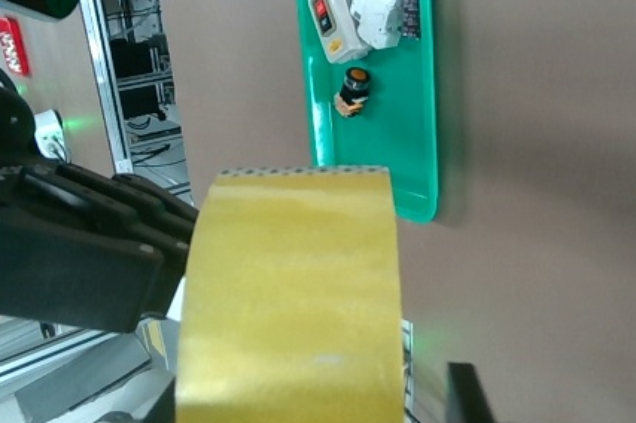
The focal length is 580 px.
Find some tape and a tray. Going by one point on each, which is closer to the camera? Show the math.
Tape: pixel (289, 386), depth ≈ 11.7 cm
Tray: pixel (392, 133), depth ≈ 78.4 cm
Depths: 11.7 < 78.4
Closer to the camera: tape
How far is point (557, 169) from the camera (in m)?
0.61
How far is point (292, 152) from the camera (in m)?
1.02
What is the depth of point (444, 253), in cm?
78.2
